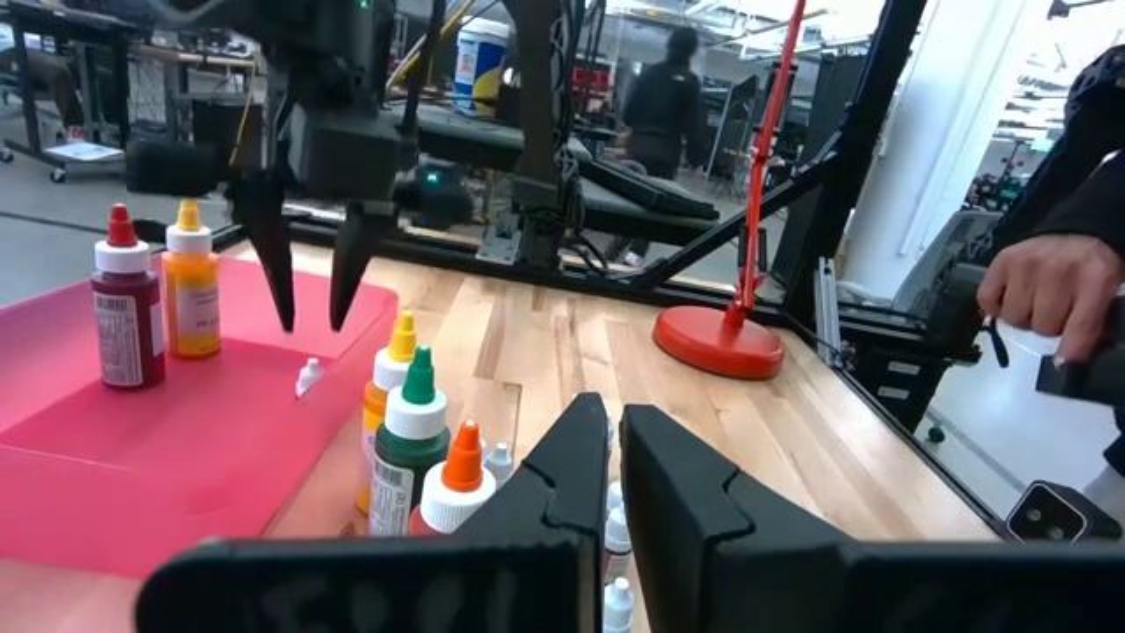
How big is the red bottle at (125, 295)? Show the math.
Actual size ~ 12.6 cm
Opposite edges: (116, 204), (136, 388)
Apparent size = sqrt((136 - 116)**2 + (388 - 204)**2) = 185 px
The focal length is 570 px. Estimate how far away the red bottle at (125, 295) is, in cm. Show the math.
Distance from the camera = focal length * actual size / apparent size = 570 * 12.6 / 185 = 38.8 cm
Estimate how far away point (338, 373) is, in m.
0.36
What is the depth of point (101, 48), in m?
3.34
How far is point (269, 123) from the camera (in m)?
0.31
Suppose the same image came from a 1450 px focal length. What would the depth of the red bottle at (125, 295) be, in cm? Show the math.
Distance from the camera = focal length * actual size / apparent size = 1450 * 12.6 / 185 = 98.8 cm
